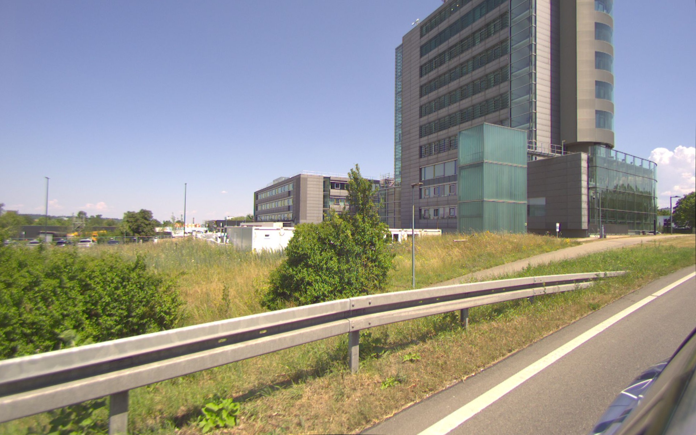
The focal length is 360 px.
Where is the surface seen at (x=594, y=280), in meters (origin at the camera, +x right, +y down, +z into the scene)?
(5.15, 1.33, 7.38)

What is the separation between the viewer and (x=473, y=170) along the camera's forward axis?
3384 centimetres

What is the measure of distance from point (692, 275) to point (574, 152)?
33.5 metres

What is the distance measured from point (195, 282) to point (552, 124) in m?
46.1

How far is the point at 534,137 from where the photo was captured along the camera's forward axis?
44138 mm

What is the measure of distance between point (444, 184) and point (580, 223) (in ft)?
75.1

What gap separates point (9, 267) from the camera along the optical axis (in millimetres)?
9809

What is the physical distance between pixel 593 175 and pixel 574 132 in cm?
949

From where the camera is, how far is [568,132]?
1799 inches

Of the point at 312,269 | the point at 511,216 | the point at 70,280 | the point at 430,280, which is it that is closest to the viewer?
the point at 70,280

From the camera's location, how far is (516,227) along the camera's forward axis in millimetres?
34035

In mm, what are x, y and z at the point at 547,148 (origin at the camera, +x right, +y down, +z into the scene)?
(25533, -7814, 44880)

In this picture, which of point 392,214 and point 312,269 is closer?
point 312,269

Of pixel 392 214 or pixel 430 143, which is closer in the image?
pixel 430 143

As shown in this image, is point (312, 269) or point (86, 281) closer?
point (86, 281)

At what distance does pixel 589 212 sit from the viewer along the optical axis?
124 feet

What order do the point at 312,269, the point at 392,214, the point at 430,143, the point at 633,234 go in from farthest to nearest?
the point at 392,214, the point at 430,143, the point at 633,234, the point at 312,269

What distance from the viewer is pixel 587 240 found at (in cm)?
3155

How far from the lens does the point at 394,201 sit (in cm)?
7123

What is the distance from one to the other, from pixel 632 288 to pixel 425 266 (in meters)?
14.2

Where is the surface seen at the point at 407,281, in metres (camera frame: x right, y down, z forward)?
(3.42, 3.46, 18.99)

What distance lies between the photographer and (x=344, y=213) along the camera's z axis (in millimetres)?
16713

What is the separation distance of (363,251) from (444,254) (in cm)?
1061
